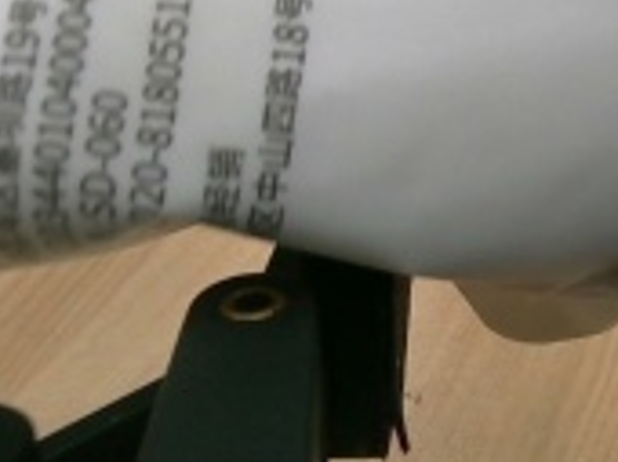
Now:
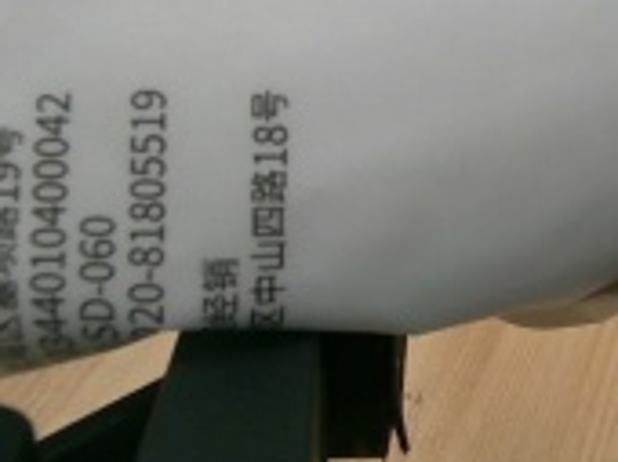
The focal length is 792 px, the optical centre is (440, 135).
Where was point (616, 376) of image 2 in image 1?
out of view
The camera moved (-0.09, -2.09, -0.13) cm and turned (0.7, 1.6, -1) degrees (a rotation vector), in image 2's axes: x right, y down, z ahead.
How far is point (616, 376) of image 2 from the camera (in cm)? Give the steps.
In image 1: out of view, so can't triangulate
Depth by eye ≈ 21.1 cm
